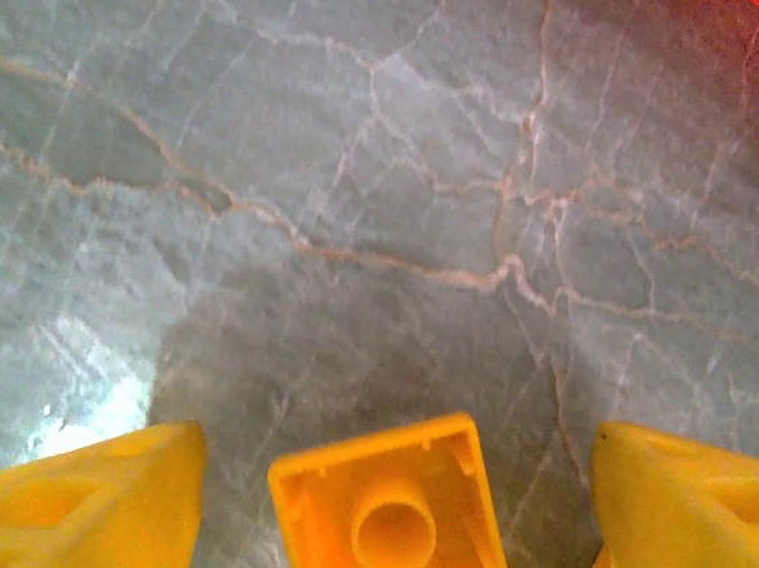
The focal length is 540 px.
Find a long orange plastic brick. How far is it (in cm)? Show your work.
Position in the image: (387, 505)
Edge pixels: (284, 539), (489, 495)
Span in pixels = √((489 - 284)² + (539 - 495)²) = 210 px
True span ≈ 3.1 cm
Distance from the camera = focal length · true span / span in pixels = 540 · 3.1 / 210 = 8.0 cm
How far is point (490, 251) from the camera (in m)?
0.104
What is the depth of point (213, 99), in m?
0.100
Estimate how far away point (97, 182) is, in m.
0.099
